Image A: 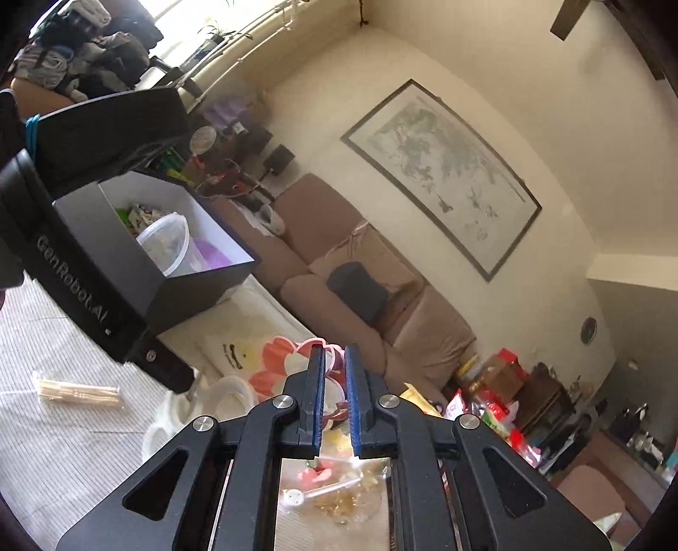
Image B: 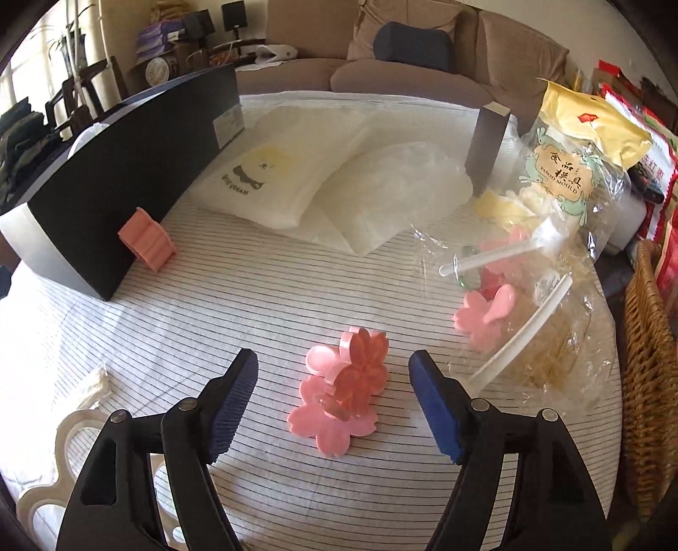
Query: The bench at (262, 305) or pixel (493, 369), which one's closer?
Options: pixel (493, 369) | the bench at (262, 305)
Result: pixel (493, 369)
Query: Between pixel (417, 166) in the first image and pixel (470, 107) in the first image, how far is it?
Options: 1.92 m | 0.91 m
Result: 0.91 m
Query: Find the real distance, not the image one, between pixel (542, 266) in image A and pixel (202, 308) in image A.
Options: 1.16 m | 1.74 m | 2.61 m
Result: 2.61 m
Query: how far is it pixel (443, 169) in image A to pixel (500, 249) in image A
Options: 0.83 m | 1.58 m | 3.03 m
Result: 0.83 m
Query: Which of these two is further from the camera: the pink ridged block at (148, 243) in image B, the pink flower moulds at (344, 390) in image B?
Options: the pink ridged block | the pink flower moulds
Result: the pink ridged block
